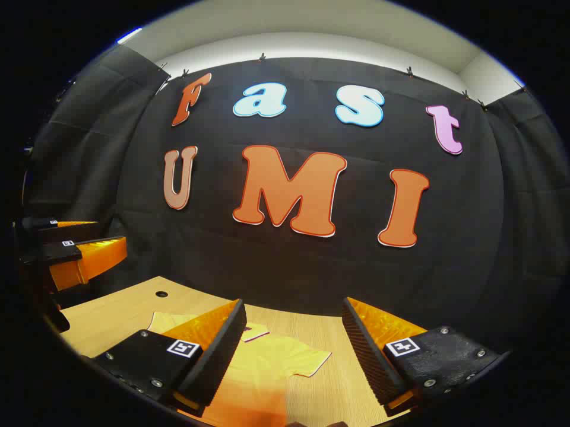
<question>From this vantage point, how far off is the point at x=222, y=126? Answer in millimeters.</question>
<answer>636</answer>
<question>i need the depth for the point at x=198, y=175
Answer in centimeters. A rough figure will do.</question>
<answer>67</answer>
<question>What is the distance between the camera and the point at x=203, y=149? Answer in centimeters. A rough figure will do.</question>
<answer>66</answer>
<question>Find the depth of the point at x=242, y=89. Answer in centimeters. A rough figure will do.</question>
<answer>61</answer>
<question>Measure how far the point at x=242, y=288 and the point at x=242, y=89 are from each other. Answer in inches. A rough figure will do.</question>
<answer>36</answer>
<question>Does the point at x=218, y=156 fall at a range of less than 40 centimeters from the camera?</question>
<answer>no</answer>
